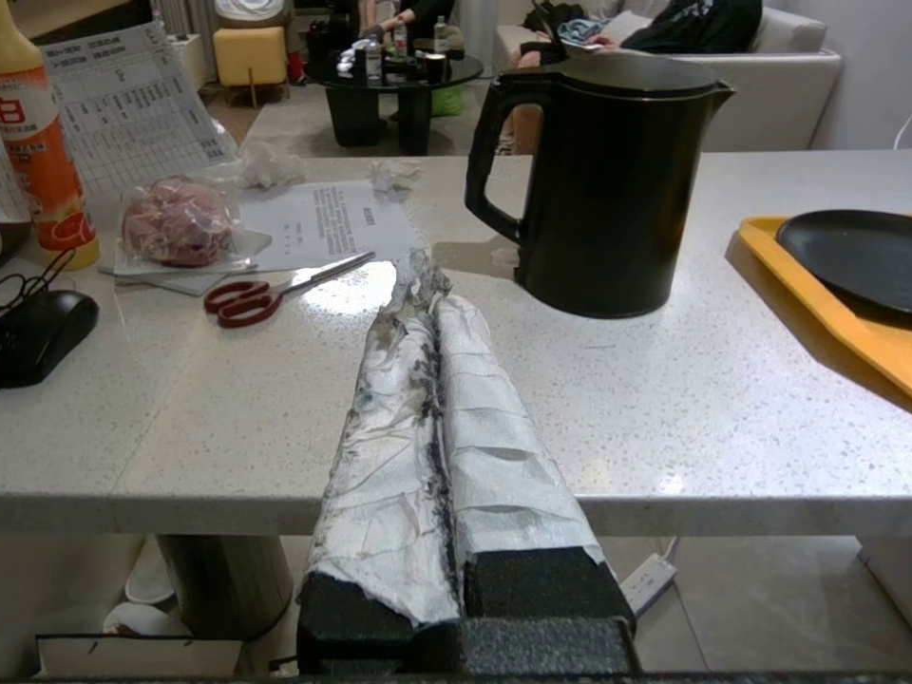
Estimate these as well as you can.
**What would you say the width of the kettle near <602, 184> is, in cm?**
18 centimeters

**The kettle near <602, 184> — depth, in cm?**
48 centimeters

